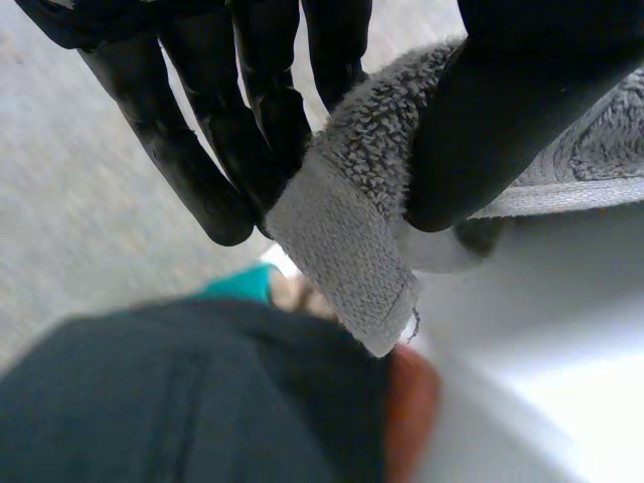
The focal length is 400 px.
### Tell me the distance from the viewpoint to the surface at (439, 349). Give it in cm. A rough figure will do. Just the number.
24

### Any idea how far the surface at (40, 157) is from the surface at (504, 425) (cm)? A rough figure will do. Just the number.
56

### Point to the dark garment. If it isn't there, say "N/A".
(171, 403)

